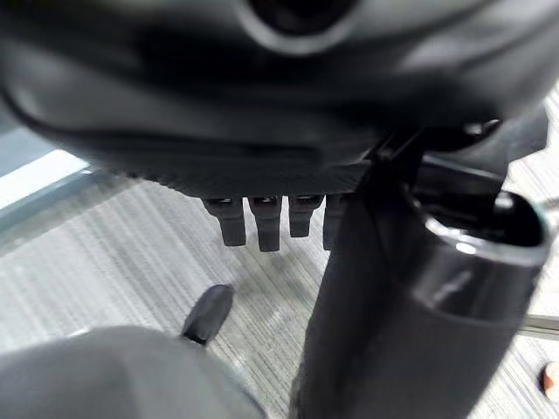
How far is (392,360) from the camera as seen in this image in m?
0.061

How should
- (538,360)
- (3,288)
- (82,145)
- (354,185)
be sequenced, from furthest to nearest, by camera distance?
(538,360), (3,288), (354,185), (82,145)

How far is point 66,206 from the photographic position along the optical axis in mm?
549

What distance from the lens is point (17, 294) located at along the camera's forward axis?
1.721 ft

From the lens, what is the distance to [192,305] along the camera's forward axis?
0.567m

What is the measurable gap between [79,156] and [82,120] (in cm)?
1.5

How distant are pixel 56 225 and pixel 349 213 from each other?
689 millimetres

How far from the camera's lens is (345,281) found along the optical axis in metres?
0.070

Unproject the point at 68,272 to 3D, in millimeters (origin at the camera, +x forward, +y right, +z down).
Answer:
(543, -459, 108)

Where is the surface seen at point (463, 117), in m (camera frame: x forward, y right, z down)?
(0.055, 0.036, -0.021)

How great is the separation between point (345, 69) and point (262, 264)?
56.4 cm

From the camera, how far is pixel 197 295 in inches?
22.45

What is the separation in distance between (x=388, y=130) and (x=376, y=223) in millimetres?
21

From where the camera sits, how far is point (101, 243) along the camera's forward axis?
1.829 feet

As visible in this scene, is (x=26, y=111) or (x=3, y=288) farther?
(x=3, y=288)

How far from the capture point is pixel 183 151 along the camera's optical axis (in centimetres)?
6.4

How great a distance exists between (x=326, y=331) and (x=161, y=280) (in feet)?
1.879

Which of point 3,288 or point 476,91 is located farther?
point 3,288

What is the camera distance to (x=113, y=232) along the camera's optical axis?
1.845 feet

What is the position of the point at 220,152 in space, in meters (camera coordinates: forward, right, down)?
(0.064, -0.017, -0.017)

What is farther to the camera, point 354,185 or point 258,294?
point 258,294

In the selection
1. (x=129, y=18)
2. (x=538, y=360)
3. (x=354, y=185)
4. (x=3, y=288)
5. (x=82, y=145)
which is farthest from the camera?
(x=538, y=360)

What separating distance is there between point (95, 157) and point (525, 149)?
100 millimetres
